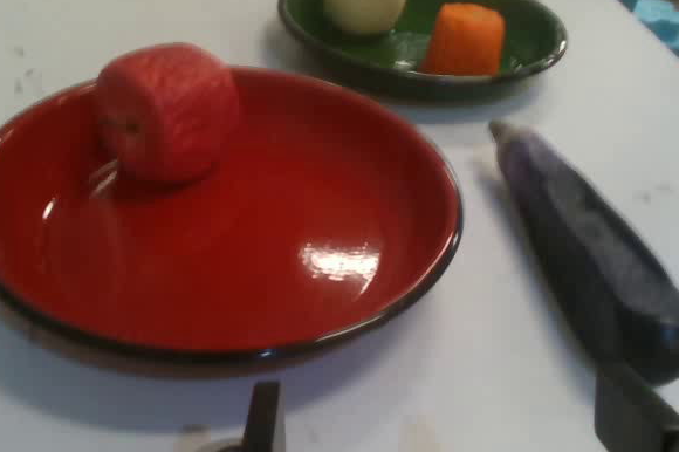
Query: how wide the red apple at <163, 111> is in millimeters? Return JSON.
Result: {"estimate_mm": 76}
Query: What distance separates the red plate at <315, 286> from the camera in millimeters? Return JSON.
Result: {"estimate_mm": 352}
Query: I'm wondering how far the red apple at <163, 111> is from the red plate at <315, 286>. Answer in millimeters. Return JSON.
Result: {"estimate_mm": 119}
